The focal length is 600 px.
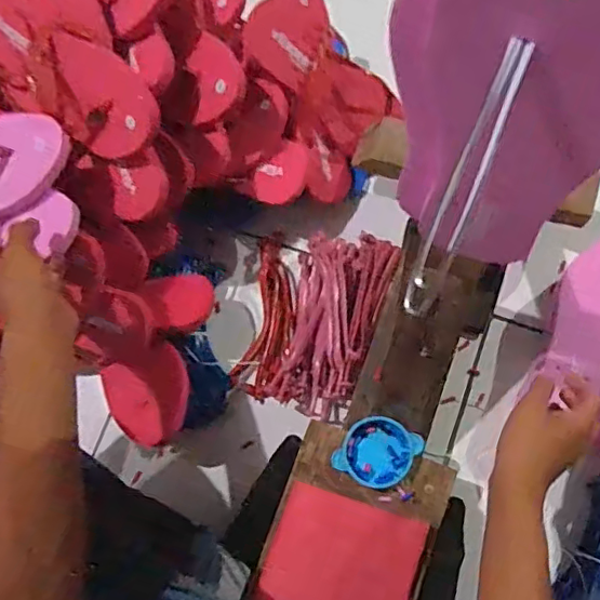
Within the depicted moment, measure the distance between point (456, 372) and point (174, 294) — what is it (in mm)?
343

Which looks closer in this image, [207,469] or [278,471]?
[278,471]

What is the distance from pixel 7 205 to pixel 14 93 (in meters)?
0.136

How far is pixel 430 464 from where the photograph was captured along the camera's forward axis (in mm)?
612

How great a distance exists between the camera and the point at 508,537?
42.9 cm

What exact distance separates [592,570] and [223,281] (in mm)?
549

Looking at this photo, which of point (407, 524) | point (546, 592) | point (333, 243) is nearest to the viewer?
point (546, 592)

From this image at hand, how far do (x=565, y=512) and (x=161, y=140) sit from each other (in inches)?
23.70

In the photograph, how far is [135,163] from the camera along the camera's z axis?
0.631 meters

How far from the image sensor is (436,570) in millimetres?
585

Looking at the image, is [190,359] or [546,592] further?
[190,359]

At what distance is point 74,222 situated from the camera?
600 millimetres

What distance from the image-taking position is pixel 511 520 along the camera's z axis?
433mm

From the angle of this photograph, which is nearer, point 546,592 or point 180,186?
point 546,592

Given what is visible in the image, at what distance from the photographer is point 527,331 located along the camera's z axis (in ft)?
2.367

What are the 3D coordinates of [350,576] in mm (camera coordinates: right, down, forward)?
(51, 277, 578)

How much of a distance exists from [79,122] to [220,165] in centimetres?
14.1

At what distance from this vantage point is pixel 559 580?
63.2 centimetres

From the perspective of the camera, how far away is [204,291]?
729mm

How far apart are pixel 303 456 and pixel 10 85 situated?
1.578 feet

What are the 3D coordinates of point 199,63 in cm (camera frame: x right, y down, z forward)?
(-9.8, -23.4, 64.3)

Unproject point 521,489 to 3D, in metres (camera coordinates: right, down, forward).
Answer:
(0.171, 0.146, 0.440)

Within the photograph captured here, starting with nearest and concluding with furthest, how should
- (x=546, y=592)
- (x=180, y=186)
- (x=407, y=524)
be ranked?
(x=546, y=592) → (x=407, y=524) → (x=180, y=186)
